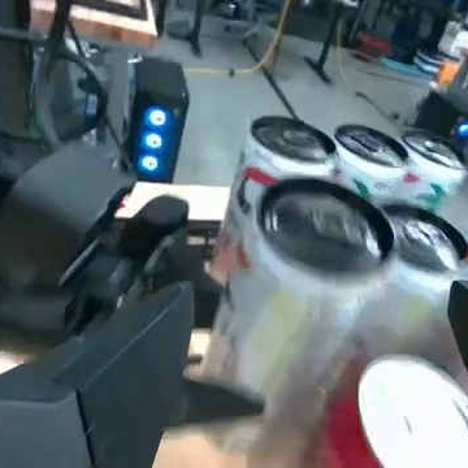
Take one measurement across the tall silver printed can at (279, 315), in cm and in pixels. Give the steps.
Real size ≈ 5.5 cm
Edge pixels: (224, 296), (345, 339)
Size in pixels = sqrt((345 - 224)^2 + (339 - 296)^2) = 128 px
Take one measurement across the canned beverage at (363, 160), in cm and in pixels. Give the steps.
Real size ≈ 4.8 cm
Edge pixels: (338, 148), (402, 180)
Size in pixels = sqrt((402 - 338)^2 + (180 - 148)^2) = 72 px
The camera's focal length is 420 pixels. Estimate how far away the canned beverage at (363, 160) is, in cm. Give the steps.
Depth = focal length * real size / size in pixels = 420 * 4.8 / 72 = 28.0 cm
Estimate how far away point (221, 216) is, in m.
0.687
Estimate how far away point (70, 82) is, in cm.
236.7
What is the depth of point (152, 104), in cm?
187.1
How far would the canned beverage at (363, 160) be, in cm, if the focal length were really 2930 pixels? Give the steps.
Depth = focal length * real size / size in pixels = 2930 * 4.8 / 72 = 195.3 cm
